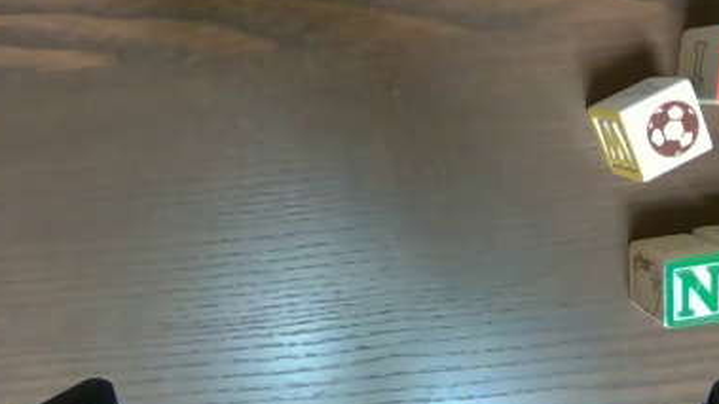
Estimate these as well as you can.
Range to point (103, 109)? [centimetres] 24.2 cm
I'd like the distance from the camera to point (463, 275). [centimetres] 26.1 cm
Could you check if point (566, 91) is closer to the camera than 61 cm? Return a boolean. true
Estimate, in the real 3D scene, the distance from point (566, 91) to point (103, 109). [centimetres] 18.4 cm
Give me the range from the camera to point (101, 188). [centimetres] 24.7 cm
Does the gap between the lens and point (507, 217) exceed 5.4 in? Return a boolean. true
